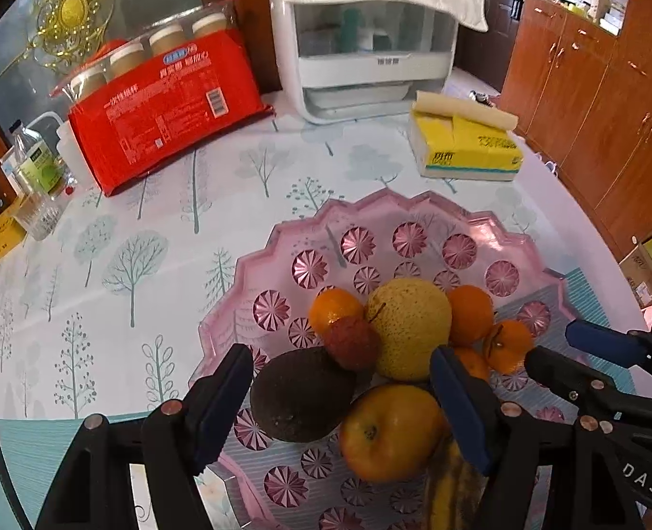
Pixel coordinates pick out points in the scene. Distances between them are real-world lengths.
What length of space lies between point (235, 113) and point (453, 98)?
0.996 feet

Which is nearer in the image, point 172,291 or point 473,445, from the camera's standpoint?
point 473,445

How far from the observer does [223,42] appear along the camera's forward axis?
12.45 inches

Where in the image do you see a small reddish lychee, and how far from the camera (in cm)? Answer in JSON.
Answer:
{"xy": [352, 344], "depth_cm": 16.0}

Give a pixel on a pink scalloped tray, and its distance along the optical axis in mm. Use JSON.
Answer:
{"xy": [388, 217], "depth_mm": 229}

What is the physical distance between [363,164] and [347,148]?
40mm

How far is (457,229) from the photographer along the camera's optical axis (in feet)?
0.730

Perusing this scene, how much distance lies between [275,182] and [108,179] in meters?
0.261

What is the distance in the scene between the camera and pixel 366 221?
22.9 cm

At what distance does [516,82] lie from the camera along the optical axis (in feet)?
4.552

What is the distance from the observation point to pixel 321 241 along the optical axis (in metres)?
0.224

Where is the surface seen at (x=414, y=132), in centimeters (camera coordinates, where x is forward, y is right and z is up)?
(34.1, 11.3, 17.2)

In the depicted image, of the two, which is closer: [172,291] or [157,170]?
[172,291]

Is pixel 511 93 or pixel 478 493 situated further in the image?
pixel 511 93

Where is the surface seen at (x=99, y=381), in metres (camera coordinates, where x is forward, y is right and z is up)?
(0.218, -0.234, -0.116)

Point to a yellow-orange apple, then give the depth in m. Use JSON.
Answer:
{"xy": [390, 432], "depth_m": 0.136}

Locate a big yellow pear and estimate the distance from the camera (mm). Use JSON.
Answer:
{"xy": [409, 327], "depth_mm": 169}

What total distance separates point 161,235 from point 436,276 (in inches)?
11.86

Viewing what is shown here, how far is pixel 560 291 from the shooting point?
0.571 feet

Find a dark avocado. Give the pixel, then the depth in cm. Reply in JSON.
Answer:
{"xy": [301, 401], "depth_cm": 14.6}

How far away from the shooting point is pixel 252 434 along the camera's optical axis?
15.7 centimetres

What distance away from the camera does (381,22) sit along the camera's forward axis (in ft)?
0.942

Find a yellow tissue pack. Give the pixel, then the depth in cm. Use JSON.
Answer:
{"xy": [469, 149], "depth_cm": 29.3}
